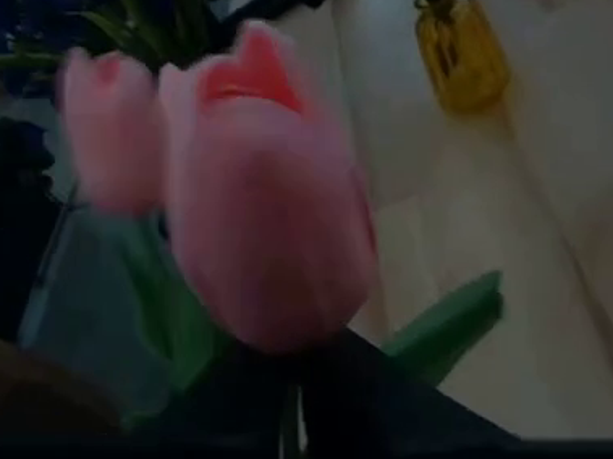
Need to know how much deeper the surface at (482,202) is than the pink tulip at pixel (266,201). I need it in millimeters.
365
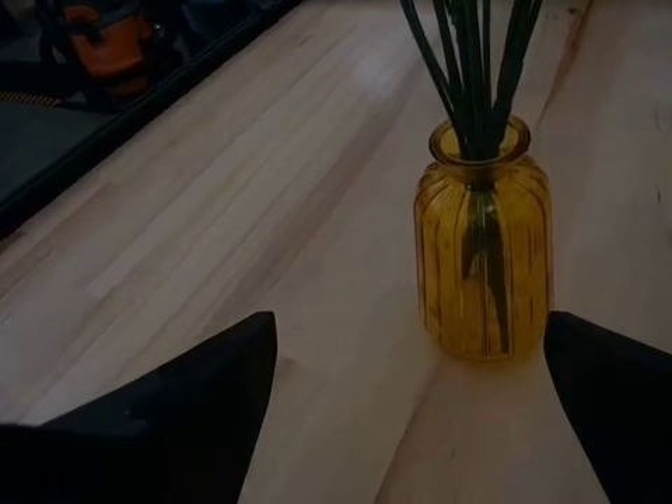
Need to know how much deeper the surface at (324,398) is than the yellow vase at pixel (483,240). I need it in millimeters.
55
